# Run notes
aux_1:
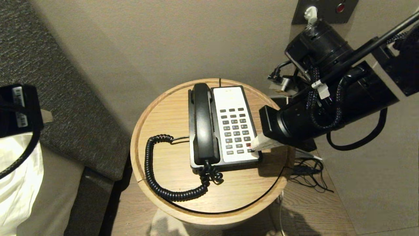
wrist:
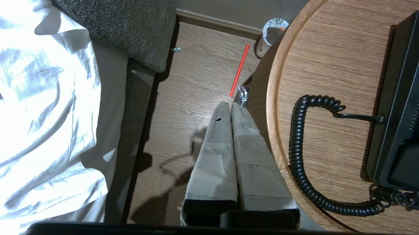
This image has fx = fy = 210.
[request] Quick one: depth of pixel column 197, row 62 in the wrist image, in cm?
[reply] Close to 90.2 cm.
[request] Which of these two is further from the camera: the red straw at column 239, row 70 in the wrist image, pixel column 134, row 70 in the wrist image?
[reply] The red straw at column 239, row 70 in the wrist image is deeper.
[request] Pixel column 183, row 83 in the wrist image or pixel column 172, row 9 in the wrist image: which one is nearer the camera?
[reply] Closer: pixel column 172, row 9 in the wrist image
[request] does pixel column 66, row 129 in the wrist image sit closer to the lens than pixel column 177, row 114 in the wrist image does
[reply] yes
